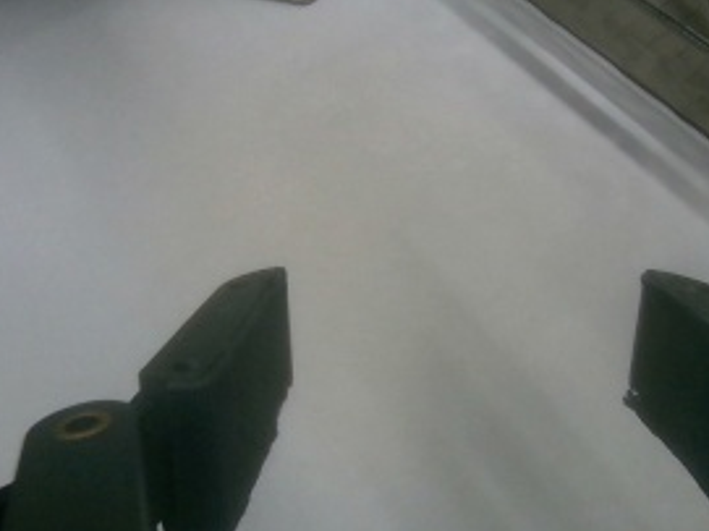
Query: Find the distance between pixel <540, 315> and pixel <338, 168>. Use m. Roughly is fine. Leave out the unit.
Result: 0.08
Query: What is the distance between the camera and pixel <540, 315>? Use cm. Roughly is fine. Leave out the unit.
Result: 17
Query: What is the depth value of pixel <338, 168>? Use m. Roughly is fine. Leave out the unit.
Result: 0.20
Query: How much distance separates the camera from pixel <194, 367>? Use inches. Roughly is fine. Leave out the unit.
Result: 3
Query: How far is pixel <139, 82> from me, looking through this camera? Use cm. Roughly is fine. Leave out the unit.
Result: 23
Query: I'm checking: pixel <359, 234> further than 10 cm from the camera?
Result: yes
